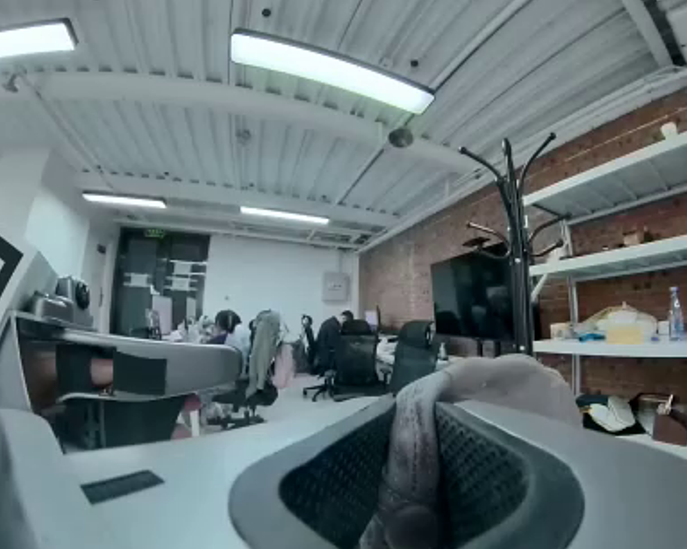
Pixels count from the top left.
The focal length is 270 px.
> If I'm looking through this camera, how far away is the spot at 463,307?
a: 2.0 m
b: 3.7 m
a
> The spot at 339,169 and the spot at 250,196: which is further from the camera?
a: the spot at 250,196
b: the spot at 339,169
a
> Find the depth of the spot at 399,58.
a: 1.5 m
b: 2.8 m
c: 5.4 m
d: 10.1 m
a
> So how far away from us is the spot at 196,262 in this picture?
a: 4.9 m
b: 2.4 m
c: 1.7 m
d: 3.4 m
a
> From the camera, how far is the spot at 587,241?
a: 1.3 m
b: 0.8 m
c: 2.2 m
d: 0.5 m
a
